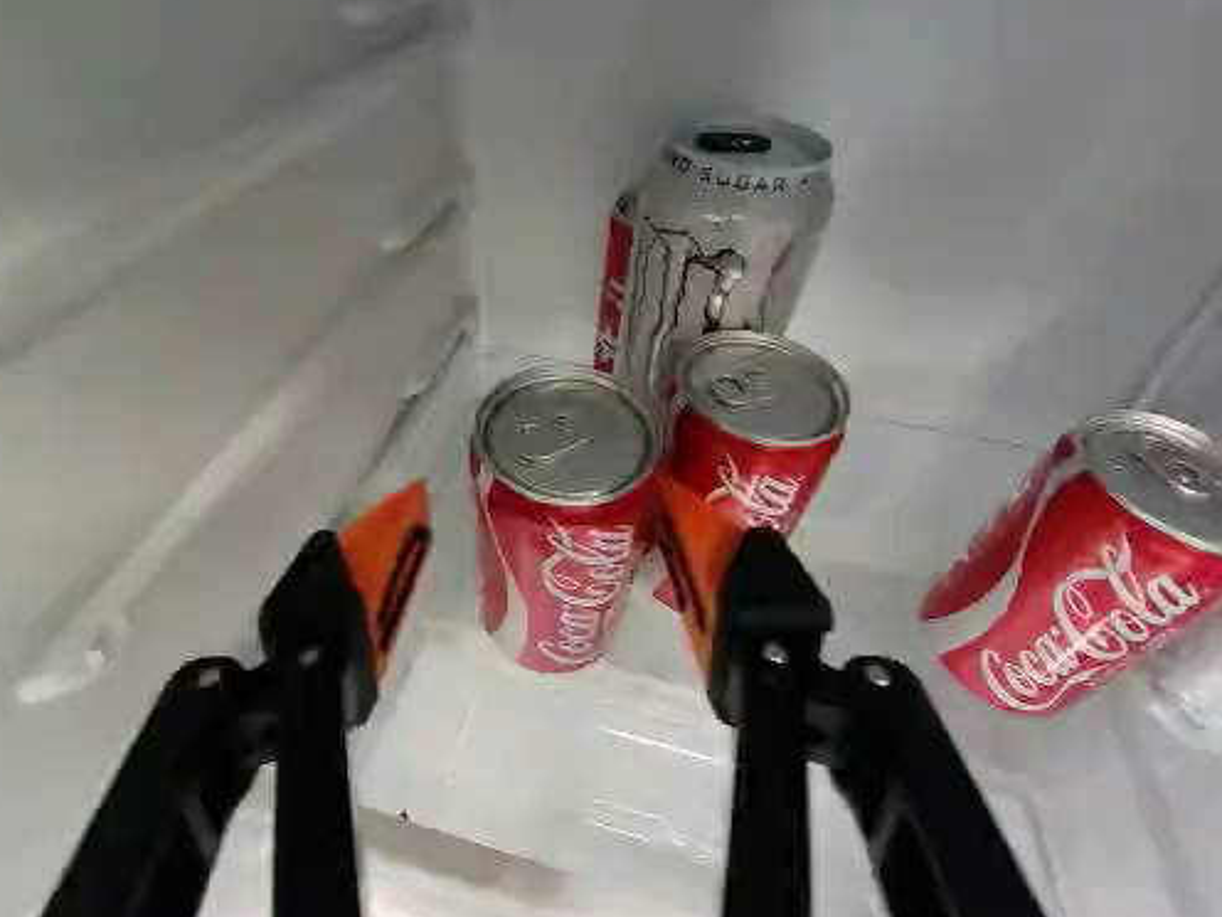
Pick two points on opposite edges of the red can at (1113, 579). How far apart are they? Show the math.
Real size ≈ 6.1 cm
Edges: (1037, 466), (1160, 647)
Size in pixels = √((1160 - 1037)² + (647 - 466)²) = 219 px
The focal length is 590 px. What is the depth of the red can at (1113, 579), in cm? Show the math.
Distance from the camera = focal length · real size / size in pixels = 590 · 6.1 / 219 = 16.4 cm
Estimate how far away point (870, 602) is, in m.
0.40
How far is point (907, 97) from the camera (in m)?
0.26
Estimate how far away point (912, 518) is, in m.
0.38
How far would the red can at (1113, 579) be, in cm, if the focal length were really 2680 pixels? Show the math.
Distance from the camera = focal length · real size / size in pixels = 2680 · 6.1 / 219 = 74.6 cm
